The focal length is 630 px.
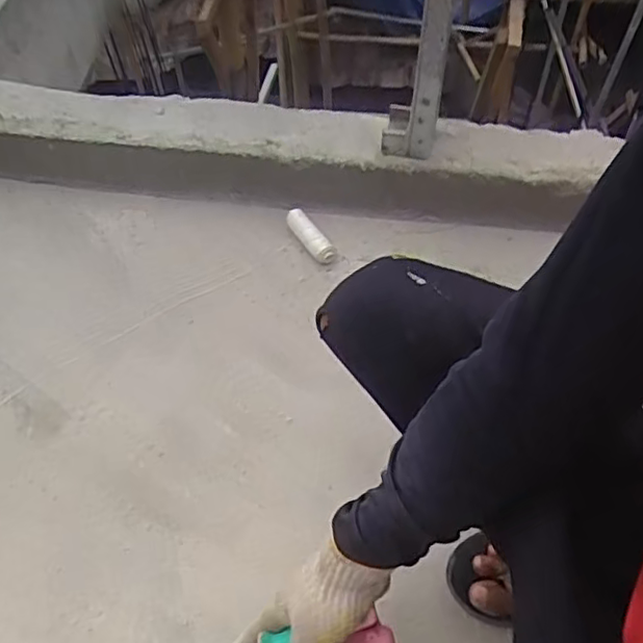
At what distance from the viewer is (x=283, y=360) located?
854 mm

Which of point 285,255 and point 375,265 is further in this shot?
point 285,255

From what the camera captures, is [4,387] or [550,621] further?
[4,387]

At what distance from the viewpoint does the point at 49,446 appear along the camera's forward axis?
78.2 cm

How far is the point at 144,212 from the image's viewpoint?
1.00 metres

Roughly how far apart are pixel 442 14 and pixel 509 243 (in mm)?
334

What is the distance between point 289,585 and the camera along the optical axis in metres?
0.69

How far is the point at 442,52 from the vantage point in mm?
834

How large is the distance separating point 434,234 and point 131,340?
0.47 m

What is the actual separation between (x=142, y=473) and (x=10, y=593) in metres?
0.18

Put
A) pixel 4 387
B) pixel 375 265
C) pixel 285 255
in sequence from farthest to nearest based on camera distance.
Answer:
pixel 285 255
pixel 4 387
pixel 375 265

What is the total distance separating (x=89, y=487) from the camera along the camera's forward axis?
75.0 cm

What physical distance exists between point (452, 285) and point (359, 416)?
32.0 cm

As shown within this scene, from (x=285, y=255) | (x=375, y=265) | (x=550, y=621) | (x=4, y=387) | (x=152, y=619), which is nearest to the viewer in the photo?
(x=550, y=621)

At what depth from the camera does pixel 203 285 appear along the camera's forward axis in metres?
0.92

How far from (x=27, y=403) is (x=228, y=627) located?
1.254ft

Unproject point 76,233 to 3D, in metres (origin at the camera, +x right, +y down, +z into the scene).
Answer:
(-0.373, -0.134, 0.964)

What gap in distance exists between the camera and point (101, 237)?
3.158ft

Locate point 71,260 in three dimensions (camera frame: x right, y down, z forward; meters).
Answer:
(-0.371, -0.090, 0.938)

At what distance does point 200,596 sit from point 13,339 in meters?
0.43

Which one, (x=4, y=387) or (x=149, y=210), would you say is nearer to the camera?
(x=4, y=387)

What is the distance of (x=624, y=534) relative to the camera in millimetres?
436

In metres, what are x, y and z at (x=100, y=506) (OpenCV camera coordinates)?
(-0.258, 0.215, 0.739)
